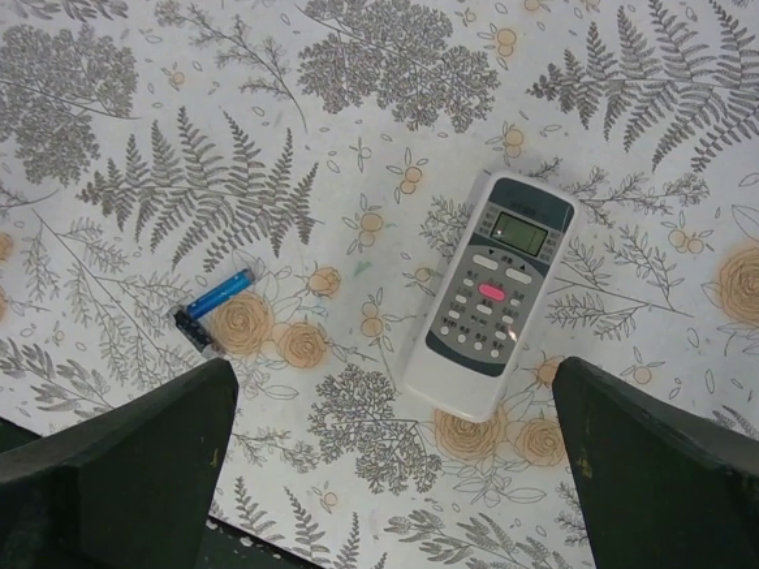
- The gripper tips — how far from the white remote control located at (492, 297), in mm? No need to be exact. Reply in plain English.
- approx 160 millimetres
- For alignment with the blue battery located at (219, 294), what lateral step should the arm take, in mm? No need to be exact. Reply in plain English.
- I'd say 104 millimetres left.
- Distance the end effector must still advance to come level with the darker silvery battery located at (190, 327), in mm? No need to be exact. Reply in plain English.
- Roughly 120 millimetres ahead of the tips.
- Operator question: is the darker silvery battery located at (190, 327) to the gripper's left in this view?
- yes
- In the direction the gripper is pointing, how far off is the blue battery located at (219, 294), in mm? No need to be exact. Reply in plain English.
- It's 133 millimetres.
